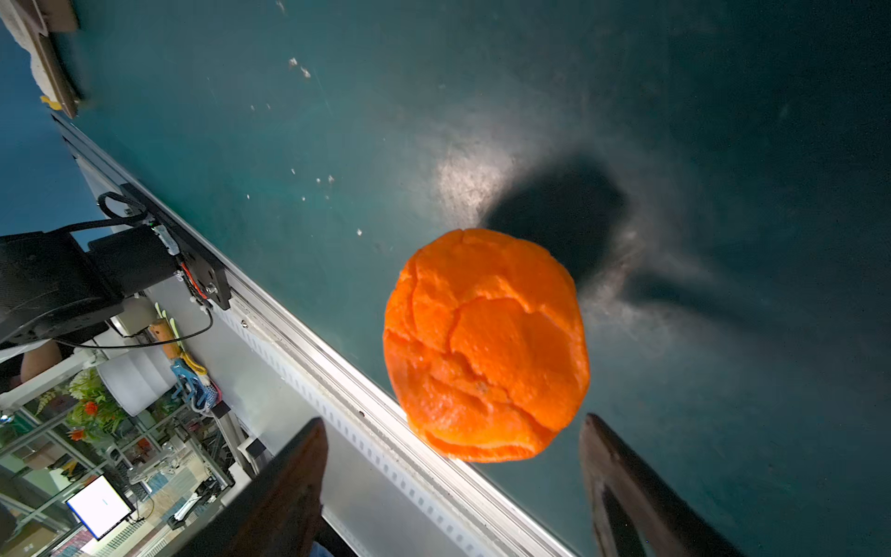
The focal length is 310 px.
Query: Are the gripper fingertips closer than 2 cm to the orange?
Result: No
